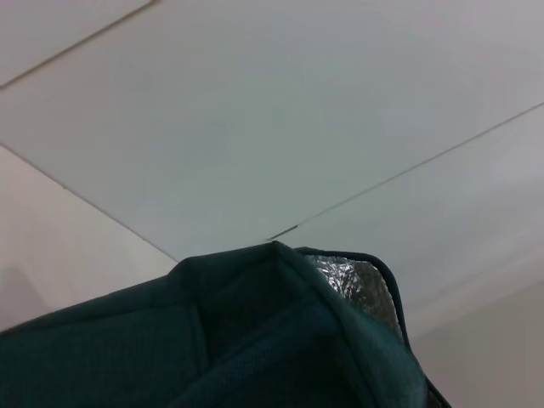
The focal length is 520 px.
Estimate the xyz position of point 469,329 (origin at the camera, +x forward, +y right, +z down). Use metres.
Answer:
(1.659, 0.644, 0.390)

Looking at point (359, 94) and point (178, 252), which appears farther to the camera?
point (178, 252)

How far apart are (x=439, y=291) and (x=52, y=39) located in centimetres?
109.0

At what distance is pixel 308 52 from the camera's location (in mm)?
418

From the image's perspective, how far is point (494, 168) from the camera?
2.434ft

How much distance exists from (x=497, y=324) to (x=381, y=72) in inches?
55.62

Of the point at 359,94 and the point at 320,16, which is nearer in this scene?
the point at 320,16

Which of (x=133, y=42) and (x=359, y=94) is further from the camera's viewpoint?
(x=359, y=94)

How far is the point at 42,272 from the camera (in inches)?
14.01

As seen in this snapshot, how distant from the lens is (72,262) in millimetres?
400

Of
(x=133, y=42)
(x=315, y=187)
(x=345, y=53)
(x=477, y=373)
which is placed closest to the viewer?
(x=133, y=42)

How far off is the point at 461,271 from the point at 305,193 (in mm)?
680

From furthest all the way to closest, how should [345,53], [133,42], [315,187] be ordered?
[315,187] > [345,53] > [133,42]

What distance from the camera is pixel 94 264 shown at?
1.415 ft

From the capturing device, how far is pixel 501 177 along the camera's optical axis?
778mm

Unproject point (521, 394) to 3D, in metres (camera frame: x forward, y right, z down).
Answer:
(1.568, 0.765, 0.566)

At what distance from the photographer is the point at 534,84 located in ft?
1.94

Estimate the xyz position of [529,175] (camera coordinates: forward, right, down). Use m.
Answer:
(0.811, 0.407, -0.049)

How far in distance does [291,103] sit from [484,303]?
4.495 ft

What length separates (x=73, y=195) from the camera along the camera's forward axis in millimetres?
453

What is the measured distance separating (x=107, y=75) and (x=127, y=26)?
0.04 m

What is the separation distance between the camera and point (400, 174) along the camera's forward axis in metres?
0.65

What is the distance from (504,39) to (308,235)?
0.33 metres
